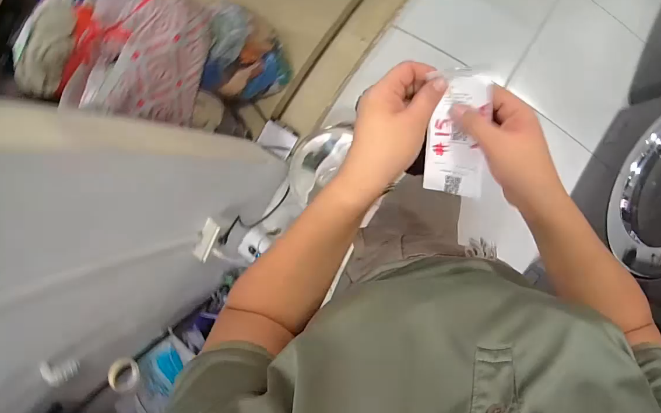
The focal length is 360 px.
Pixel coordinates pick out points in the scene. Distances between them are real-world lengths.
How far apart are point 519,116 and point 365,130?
0.409ft

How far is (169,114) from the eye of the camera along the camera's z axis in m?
0.88

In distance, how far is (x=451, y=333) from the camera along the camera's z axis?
21.5cm

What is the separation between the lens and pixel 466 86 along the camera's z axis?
0.27 metres

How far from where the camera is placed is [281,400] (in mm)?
177

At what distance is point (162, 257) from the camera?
887 mm

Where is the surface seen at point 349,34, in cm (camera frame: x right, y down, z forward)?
(4.6, -61.5, 117.6)

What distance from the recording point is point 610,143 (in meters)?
0.92

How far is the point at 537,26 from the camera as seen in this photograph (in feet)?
3.42

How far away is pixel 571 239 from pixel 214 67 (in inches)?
41.41

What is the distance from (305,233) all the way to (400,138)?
110mm

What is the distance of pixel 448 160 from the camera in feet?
1.01

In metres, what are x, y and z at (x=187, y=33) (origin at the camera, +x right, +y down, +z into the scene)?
(-0.392, -0.456, 0.819)

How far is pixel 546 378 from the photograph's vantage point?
176mm

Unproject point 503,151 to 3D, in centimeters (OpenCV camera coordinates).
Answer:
(13.3, -4.5, 25.5)
